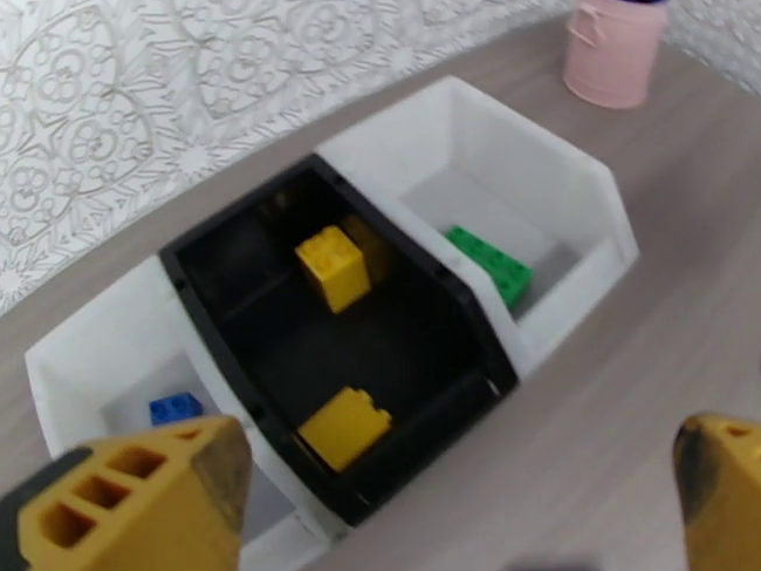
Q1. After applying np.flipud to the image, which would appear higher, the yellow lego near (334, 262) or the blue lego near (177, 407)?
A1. the blue lego

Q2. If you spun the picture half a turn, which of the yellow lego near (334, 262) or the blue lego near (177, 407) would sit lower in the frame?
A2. the yellow lego

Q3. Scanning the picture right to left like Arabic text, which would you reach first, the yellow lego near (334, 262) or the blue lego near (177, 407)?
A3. the yellow lego

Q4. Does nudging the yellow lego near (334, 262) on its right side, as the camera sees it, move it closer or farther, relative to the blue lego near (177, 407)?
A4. closer

